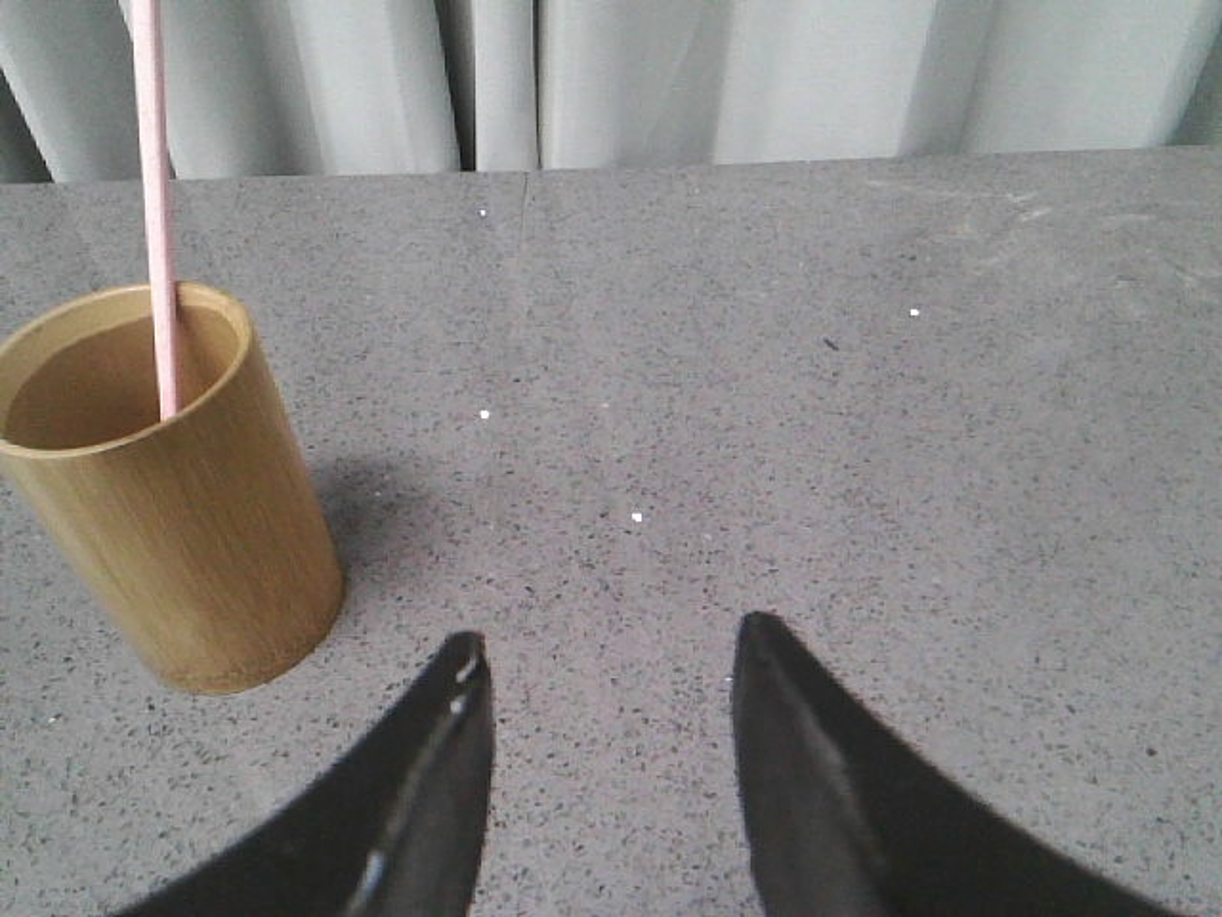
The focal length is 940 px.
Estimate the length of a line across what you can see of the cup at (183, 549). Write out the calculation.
Real size: about 14.6 cm
Endpoints: (88, 295), (236, 690)
Size in the image = sqrt((236 - 88)^2 + (690 - 295)^2) = 422 px
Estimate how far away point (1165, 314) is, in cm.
49.3
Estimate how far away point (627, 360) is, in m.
0.479
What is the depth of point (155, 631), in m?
0.315
